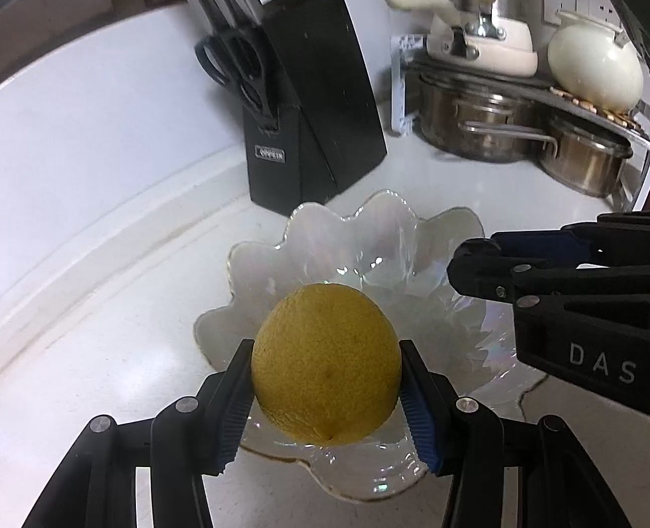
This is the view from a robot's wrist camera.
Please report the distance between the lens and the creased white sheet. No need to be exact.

I don't see the creased white sheet anywhere in the frame.

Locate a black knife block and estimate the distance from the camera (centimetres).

<315, 97>, 25 centimetres

